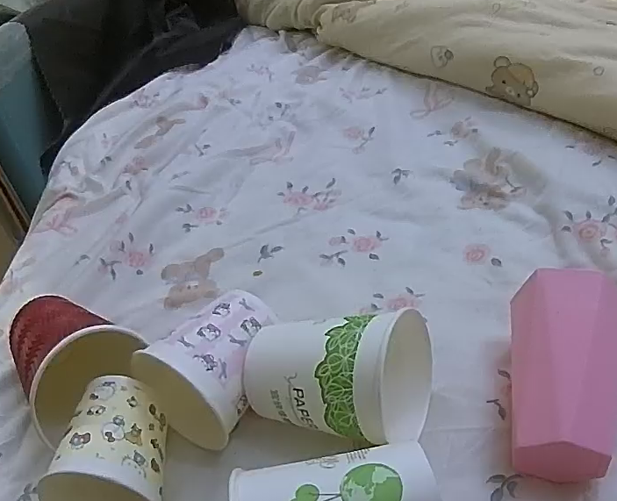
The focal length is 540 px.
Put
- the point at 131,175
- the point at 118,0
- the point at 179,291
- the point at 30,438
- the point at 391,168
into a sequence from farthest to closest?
the point at 118,0
the point at 131,175
the point at 391,168
the point at 179,291
the point at 30,438

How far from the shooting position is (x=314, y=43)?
0.790m

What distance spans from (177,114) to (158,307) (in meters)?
0.334

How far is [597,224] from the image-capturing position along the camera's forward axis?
13.29 inches

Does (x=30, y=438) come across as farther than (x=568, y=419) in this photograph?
Yes

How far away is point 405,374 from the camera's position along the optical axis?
258 mm

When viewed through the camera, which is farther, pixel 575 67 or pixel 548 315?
pixel 575 67

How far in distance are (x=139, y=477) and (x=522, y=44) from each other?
18.58 inches

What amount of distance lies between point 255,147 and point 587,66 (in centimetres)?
32.2

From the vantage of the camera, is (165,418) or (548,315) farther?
(165,418)

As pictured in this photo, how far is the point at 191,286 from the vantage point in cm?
40.2

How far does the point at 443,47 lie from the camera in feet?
1.741

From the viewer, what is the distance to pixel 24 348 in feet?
0.968

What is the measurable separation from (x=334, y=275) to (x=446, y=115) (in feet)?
0.775

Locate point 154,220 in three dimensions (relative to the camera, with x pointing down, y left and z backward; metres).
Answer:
(-0.030, 0.138, -0.476)

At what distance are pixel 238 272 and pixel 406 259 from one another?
4.90 inches

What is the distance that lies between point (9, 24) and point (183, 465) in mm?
636

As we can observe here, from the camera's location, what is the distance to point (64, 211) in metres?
0.527

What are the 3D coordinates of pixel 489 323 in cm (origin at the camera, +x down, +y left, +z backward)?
(4.2, -10.8, -30.9)

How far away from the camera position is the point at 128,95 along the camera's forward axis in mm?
774

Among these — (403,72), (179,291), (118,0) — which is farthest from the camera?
(118,0)

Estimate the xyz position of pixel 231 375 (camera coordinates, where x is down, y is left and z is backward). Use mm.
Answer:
(62, 39, -265)

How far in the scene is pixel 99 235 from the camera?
48.0cm
